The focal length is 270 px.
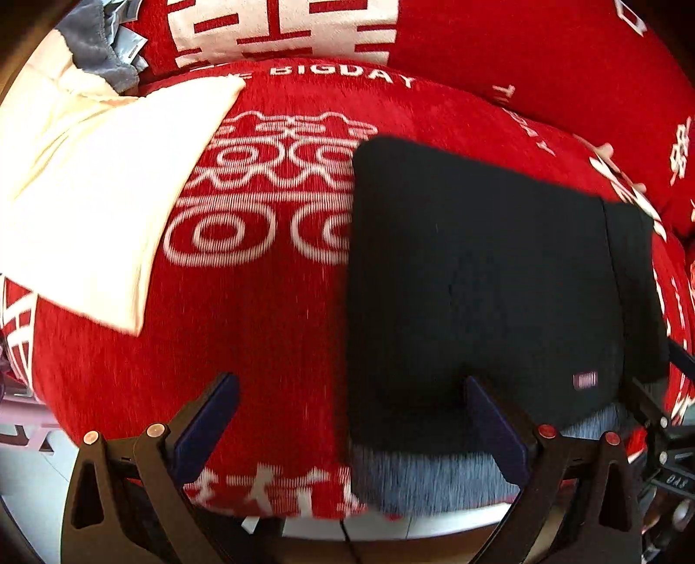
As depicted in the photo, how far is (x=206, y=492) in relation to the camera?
12.4 centimetres

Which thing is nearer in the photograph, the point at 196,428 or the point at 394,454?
the point at 196,428

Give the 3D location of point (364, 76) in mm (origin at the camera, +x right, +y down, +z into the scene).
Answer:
(19, -286, 263)

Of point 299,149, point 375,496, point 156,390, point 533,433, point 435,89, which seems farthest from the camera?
point 435,89

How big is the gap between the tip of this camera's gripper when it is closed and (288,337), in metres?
0.041

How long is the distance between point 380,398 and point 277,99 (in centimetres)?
29.3

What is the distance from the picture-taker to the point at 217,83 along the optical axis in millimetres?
209

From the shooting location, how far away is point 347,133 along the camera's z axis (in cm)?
21.8

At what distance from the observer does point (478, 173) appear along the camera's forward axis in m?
0.135

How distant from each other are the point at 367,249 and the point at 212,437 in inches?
4.29

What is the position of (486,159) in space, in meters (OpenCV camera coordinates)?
(0.150, -0.150, 0.238)

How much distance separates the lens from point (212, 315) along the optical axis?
0.144 meters

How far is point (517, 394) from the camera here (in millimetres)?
101

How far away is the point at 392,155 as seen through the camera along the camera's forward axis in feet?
0.454

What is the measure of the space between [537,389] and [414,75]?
0.426 m

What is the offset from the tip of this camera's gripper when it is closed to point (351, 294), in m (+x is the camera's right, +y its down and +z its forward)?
(0.001, -0.035, 0.002)

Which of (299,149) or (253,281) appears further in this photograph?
(299,149)

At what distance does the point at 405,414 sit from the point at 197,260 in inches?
5.83

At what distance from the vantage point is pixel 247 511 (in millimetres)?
131

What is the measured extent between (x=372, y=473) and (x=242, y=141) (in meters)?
0.252

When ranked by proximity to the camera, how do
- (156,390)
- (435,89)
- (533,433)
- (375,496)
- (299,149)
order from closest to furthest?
(533,433) → (375,496) → (156,390) → (299,149) → (435,89)

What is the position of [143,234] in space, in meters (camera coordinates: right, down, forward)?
(-0.148, -0.044, 0.148)

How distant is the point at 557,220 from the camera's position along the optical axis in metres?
0.126

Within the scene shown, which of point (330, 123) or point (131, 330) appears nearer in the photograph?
point (131, 330)

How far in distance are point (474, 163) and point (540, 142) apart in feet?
0.955

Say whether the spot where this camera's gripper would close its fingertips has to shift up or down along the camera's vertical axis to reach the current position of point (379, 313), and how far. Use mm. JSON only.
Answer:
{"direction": "up", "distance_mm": 27}

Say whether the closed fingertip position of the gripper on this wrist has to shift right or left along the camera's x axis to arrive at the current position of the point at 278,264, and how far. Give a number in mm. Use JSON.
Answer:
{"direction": "left", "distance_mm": 43}
